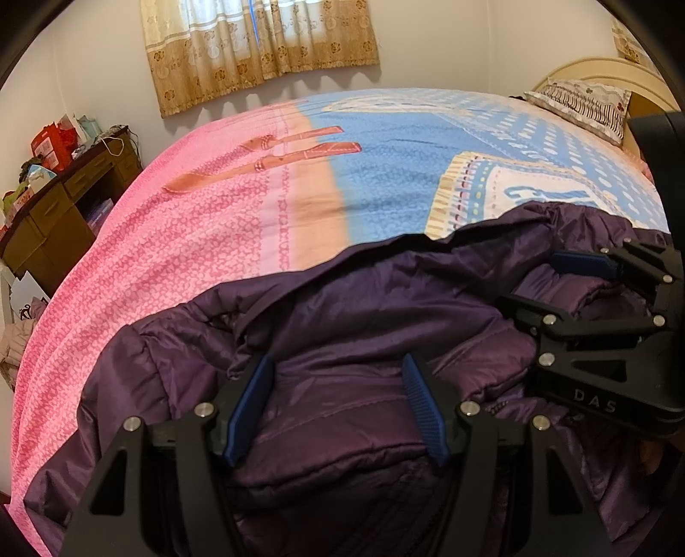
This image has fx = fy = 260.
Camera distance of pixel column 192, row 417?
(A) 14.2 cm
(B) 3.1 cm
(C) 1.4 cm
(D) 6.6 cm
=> D
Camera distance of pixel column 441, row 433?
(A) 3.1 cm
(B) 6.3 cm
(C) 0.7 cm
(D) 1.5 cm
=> B
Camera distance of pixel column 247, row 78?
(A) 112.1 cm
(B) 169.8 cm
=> A
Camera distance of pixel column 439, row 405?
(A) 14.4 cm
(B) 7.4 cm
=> B
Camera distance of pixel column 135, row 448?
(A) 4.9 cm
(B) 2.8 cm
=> A
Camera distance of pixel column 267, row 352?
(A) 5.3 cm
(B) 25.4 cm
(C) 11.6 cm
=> C
